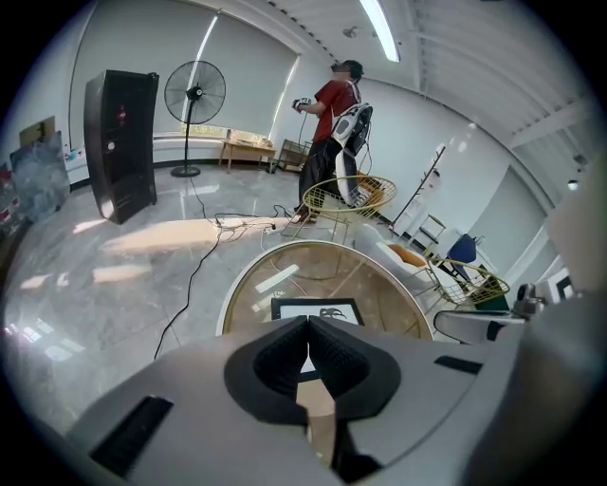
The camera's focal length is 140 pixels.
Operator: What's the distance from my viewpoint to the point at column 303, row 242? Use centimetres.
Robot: 45.4 cm
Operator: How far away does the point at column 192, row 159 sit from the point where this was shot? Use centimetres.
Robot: 171.6 cm
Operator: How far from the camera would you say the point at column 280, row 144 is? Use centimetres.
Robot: 278.2 cm
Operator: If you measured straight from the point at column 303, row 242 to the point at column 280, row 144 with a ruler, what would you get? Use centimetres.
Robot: 326.9 cm
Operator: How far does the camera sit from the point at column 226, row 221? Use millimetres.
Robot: 1039 mm
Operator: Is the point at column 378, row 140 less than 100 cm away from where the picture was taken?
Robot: No
